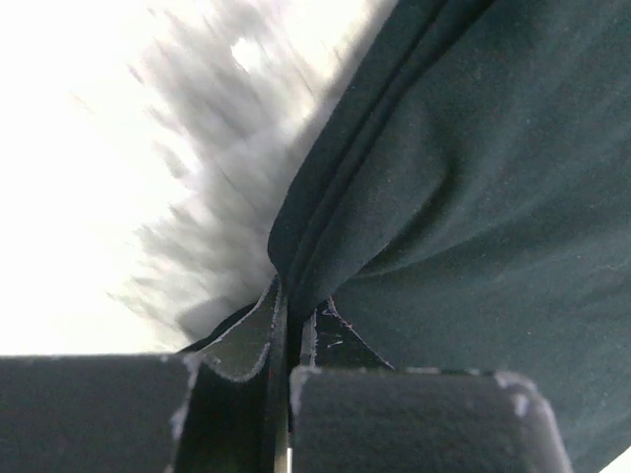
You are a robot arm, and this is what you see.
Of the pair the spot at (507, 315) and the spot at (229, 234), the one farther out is the spot at (507, 315).
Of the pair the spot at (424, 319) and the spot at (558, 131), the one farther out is the spot at (424, 319).
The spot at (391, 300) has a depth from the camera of 16 cm.
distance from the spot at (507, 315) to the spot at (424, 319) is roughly 4 cm
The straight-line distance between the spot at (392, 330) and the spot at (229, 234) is 8 cm.
